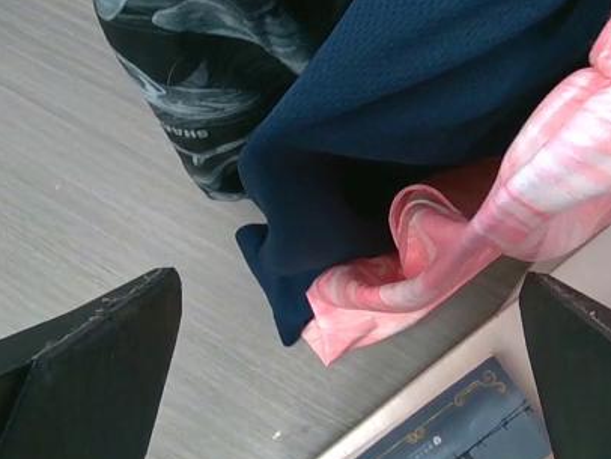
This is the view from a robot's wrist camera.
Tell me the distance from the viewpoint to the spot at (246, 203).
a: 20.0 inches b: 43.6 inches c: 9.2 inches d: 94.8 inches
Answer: a: 20.0 inches
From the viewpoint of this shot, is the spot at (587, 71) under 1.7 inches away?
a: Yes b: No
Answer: b: No
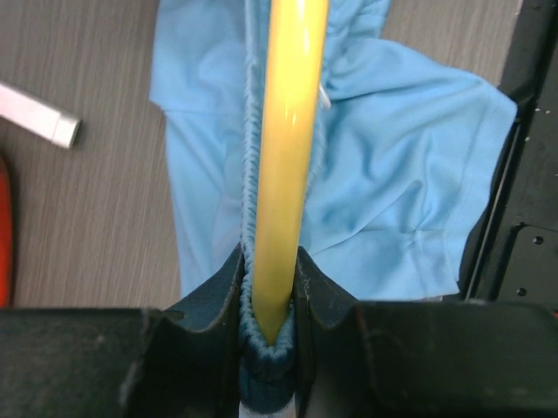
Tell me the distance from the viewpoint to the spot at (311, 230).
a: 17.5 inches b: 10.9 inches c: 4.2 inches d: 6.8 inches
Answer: b: 10.9 inches
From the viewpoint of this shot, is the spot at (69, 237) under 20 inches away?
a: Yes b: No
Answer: a: Yes
